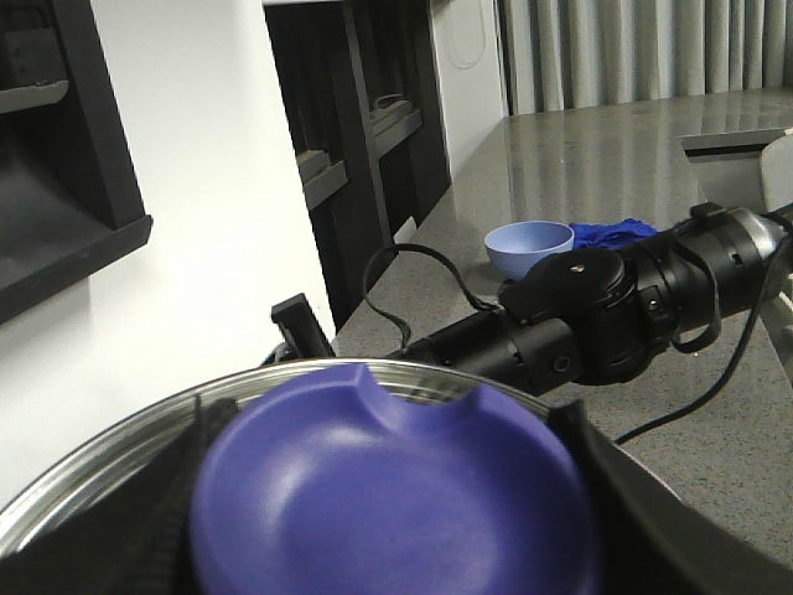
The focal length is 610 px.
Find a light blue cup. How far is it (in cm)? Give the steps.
Position in the image: (533, 238)
Opposite edges: (491, 262), (566, 225)
Size in the image = √((566 − 491)² + (262 − 225)²) = 84 px
Physical size ≈ 14.6 cm
Distance = focal length × physical size ÷ size in the image = 610 × 14.6 ÷ 84 = 106.0 cm
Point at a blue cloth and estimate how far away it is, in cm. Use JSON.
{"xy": [590, 236], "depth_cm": 108.9}
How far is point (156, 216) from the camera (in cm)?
57.8
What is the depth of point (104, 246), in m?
0.435
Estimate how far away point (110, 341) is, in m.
0.523
